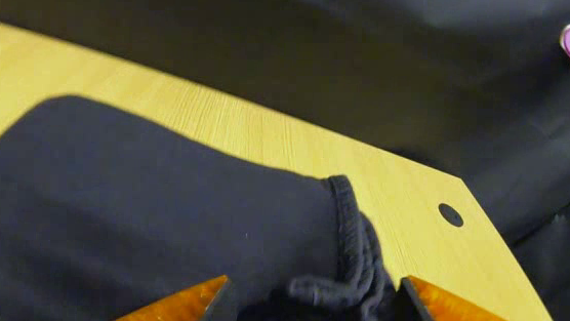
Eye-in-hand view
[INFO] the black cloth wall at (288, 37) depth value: 338 millimeters
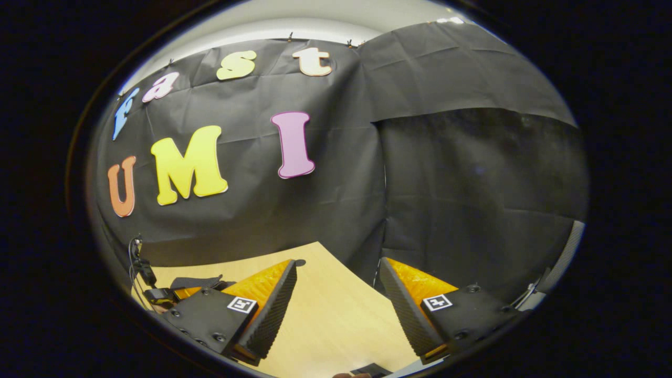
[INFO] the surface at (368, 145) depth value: 852 millimeters
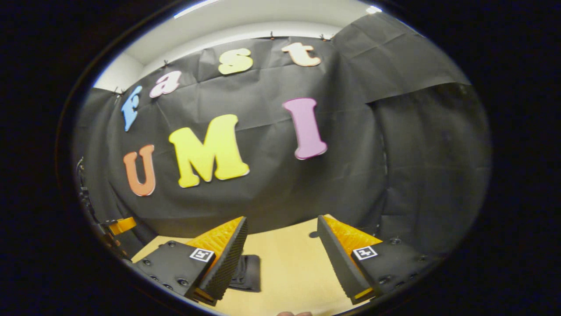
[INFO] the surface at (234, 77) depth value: 623 millimeters
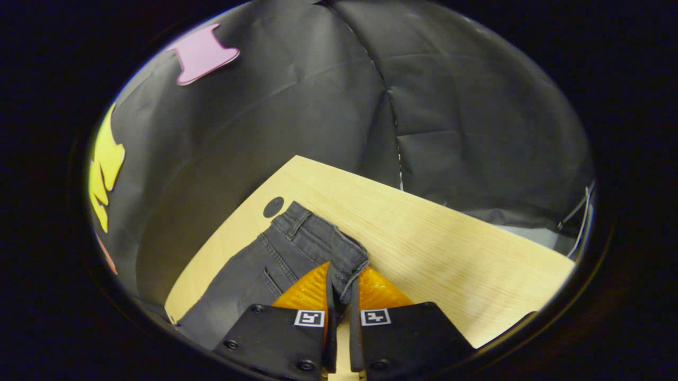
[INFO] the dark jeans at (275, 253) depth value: 206 millimeters
